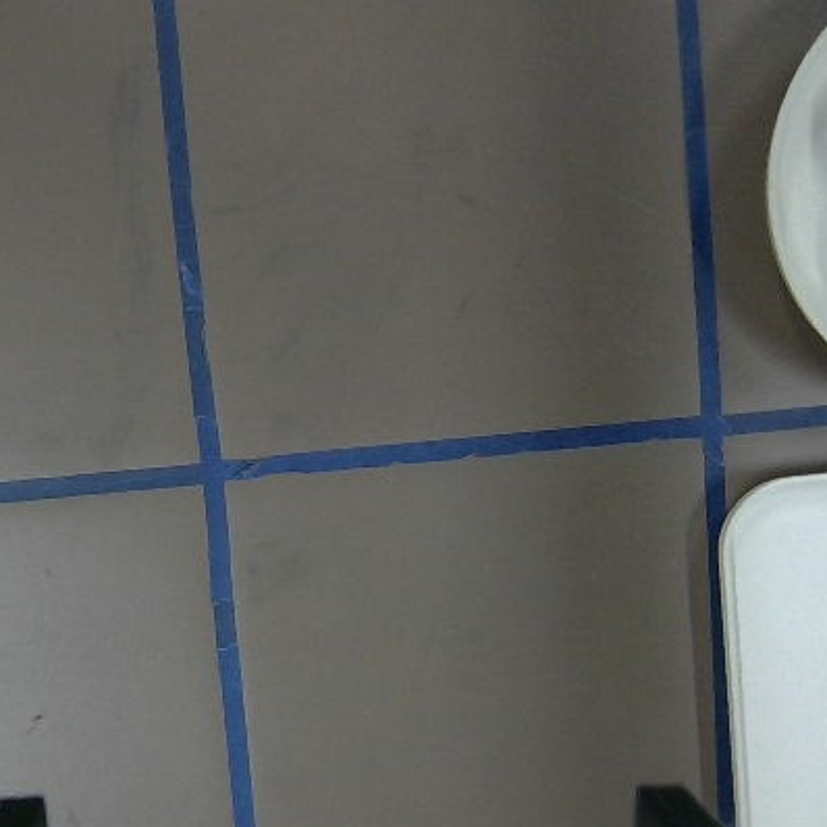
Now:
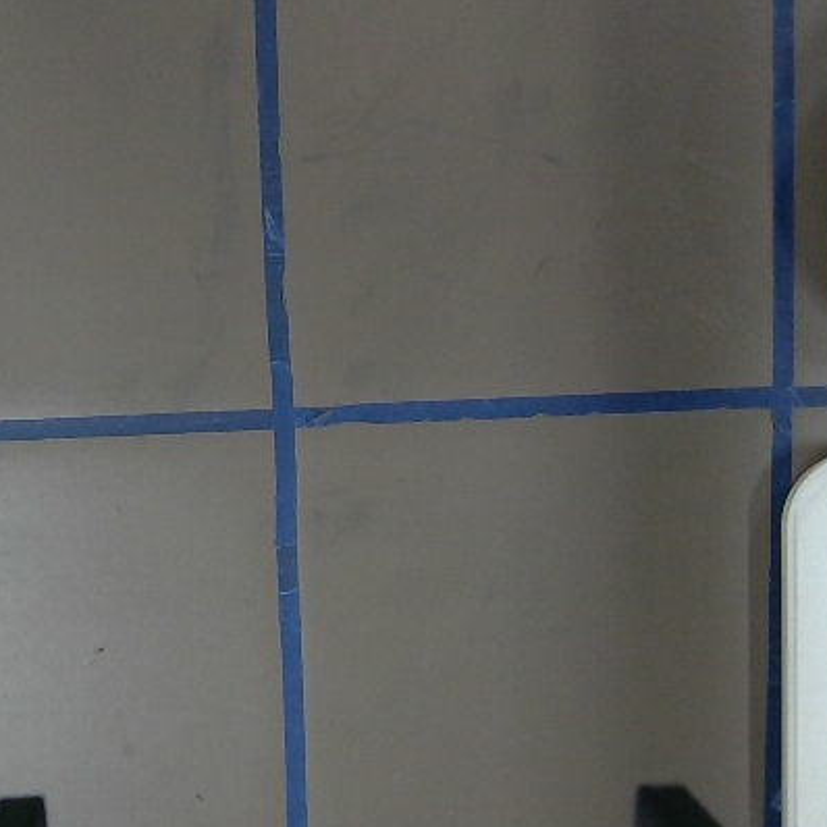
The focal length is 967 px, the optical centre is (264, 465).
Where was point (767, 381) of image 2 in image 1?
[696, 411]
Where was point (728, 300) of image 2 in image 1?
[651, 331]
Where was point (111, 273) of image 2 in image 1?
[28, 335]
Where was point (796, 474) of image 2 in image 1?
[731, 503]
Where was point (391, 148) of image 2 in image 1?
[305, 196]
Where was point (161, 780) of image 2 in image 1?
out of view
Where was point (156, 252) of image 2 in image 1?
[73, 311]
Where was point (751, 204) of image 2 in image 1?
[668, 235]
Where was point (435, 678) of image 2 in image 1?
[380, 727]
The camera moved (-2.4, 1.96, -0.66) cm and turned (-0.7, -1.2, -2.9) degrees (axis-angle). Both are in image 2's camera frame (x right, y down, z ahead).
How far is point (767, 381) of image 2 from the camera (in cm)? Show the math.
In image 1: (696, 411)
Lens distortion: small
Corrected for the turn = (696, 411) rotated by (0.7, 1.2, 2.9) degrees = (723, 421)
Disparity in x = 723 − 767 = -44 px
Pixels from centre = 723 − 264 = 459 px
Depth = (focal length × move right − pixels from centre × move ahead) ÷ disparity = (967 × (-2.4) − 459 × (-0.66)) ÷ (-44) = (-2320.8 − (-302.94)) ÷ (-44) = -2017.86 ÷ (-44) = 45.9 cm
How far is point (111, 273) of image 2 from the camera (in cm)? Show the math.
In image 1: (28, 335)
Lens distortion: small
Corrected for the turn = (28, 335) rotated by (0.7, 1.2, 2.9) degrees = (56, 312)
Disparity in x = 56 − 111 = -55 px
Pixels from centre = 56 − 264 = -208 px
Depth = (focal length × move right − pixels from centre × move ahead) ÷ disparity = (967 × (-2.4) − (-208) × (-0.66)) ÷ (-55) = (-2320.8 − 137.28) ÷ (-55) = -2458.08 ÷ (-55) = 44.7 cm
